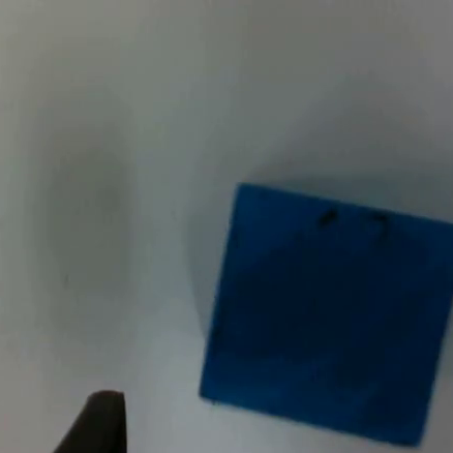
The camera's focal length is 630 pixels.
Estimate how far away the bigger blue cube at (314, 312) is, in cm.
12.4
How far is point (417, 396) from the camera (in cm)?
12.8
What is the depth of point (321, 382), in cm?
13.0
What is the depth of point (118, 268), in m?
0.183
